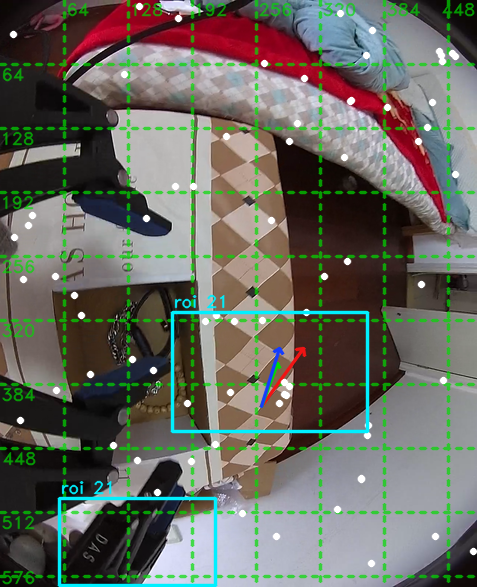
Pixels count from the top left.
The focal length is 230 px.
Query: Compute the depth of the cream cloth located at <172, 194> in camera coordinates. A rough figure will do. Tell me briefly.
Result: The camera is 9 in from the cream cloth located at <172, 194>.
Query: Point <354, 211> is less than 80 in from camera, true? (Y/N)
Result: Y
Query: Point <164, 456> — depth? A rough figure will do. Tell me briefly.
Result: Point <164, 456> sits about 7 in away.
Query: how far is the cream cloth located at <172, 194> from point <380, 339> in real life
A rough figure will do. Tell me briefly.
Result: ~62 in
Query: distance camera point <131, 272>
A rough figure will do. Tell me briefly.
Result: Somewhere near 9 in.
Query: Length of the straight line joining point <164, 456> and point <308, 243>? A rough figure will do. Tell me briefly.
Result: About 37 in.
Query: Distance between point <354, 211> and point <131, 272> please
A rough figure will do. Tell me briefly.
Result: approx 50 in
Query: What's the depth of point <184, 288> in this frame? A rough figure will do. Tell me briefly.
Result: Approximately 8 in.
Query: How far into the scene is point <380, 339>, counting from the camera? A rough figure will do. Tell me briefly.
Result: Depth: 50 in.
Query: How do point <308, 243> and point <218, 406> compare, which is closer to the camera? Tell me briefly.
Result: That would be point <218, 406>.
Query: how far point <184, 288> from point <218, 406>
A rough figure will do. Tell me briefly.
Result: Estimated: 7 in.
